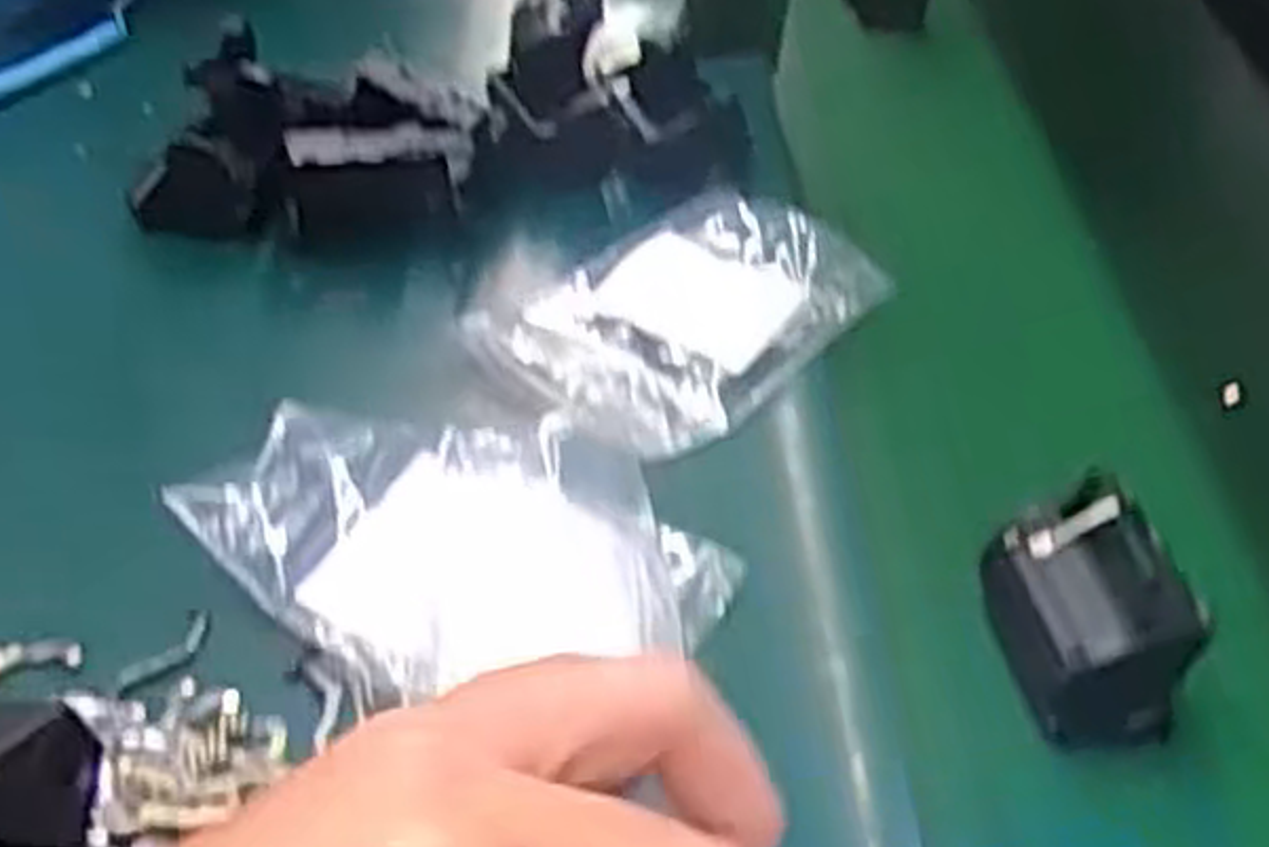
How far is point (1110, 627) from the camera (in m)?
0.44
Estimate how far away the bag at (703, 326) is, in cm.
58.4
